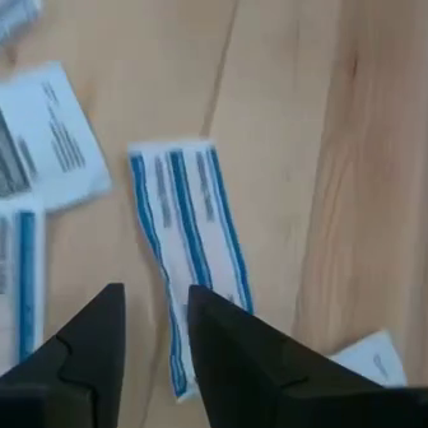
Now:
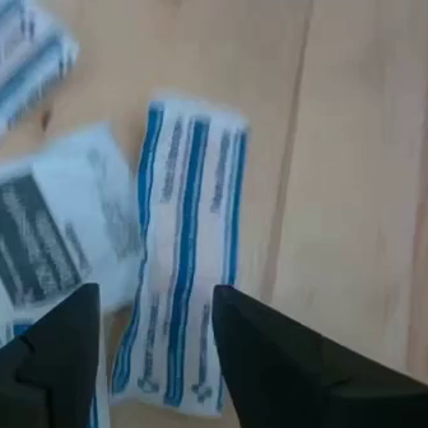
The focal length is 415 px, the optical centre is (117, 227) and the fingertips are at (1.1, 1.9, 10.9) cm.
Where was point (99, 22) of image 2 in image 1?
out of view
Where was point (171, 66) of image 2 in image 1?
[121, 24]
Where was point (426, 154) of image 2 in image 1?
[329, 113]
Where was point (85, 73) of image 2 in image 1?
[49, 24]
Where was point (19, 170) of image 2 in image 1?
out of view
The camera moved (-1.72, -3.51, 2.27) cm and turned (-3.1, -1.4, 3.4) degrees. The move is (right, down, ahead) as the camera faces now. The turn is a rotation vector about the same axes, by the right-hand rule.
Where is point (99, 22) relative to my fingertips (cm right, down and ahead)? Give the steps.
Match in image 1: out of view, so can't triangulate
Depth ≈ 13.0 cm
Right of the camera = (x - centre x) · depth / focal length = (99 - 117) · 13.0 / 415 = -0.6 cm
Down from the camera = (y - centre y) · depth / focal length = (22 - 227) · 13.0 / 415 = -6.4 cm
From the fingertips = (right, down, depth) - fingertips = (-0.6, -6.4, 13.0) - (1.1, 1.9, 10.9) = (-1.7, -8.3, 2.1) cm
If I closed now, would that point be between the fingertips? no
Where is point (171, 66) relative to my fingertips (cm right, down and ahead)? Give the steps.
Match in image 1: (121, 24)
Lens distortion: small
With the camera's turn undone = (121, 24) rotated by (3.1, 1.4, -3.4) degrees = (118, -5)
Parallax in y = -5 - 66 = -71 px
Pixels from centre = -5 - 227 = -232 px
Depth = (focal length · move down - pixels from centre · move ahead) / parallax = (415 · (-3.51) - (-232) · 2.27) / (-71) = (-1456.65 - (-526.64)) / (-71) = -930.01 / (-71) = 13.1 cm
Right of the camera = (x - centre x) · depth / focal length = (171 - 117) · 13.1 / 415 = 1.7 cm
Down from the camera = (y - centre y) · depth / focal length = (66 - 227) · 13.1 / 415 = -5.1 cm
From the fingertips = (right, down, depth) - fingertips = (1.7, -5.1, 13.1) - (1.1, 1.9, 10.9) = (0.6, -7.0, 2.2) cm
If I closed now, would that point be between the fingertips? no
